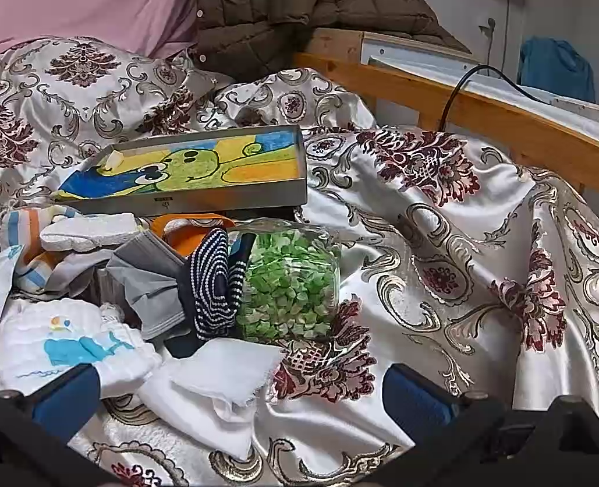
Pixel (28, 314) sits 319 mm from the camera.
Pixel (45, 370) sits 263 mm from the camera.
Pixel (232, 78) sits 1116 mm from the camera.
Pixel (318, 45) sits 1033 mm from the camera.
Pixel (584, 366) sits 261 mm from the camera.
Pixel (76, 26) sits 1102 mm from the camera.
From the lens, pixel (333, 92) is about 877 mm away.
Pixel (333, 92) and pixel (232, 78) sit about 370 mm from each other.
